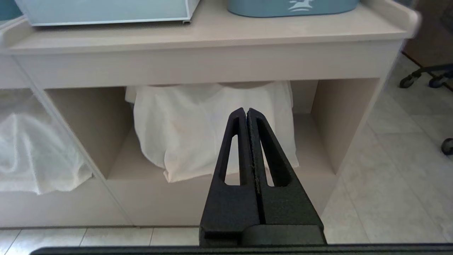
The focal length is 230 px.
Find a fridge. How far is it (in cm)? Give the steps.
Location: (106, 11)
Edges: (23, 13), (193, 13)
Span in pixels = 193 - 23 = 170 px
Real span ≈ 38.0 cm
Distance from the camera = focal length · real span / span in pixels = 230 · 38.0 / 170 = 51.4 cm
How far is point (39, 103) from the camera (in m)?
0.797
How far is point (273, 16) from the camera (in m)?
0.547
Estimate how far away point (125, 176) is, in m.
0.831
